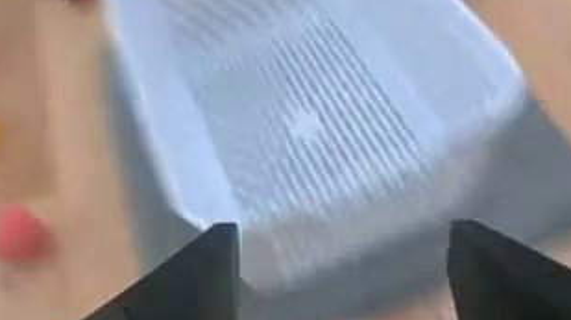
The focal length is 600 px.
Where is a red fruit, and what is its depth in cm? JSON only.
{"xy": [21, 237], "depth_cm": 31.0}
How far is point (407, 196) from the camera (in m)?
0.25
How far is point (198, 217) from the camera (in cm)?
22.3
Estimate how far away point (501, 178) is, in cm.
30.5
